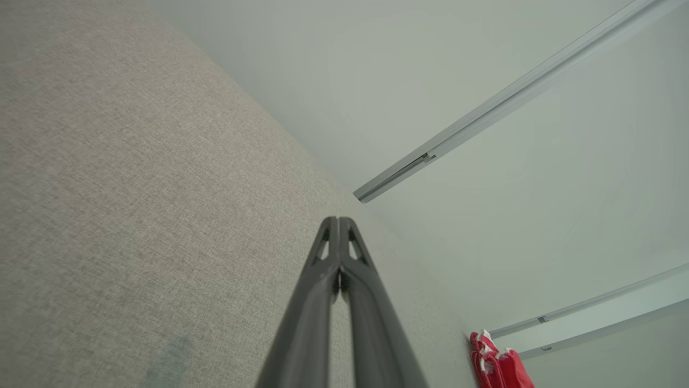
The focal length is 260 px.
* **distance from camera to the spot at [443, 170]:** 0.764 metres
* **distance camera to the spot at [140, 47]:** 0.265 metres
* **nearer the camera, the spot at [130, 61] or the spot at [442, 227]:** The spot at [130, 61]
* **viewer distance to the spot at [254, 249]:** 0.230 metres
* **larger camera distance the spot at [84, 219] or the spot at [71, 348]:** The spot at [84, 219]
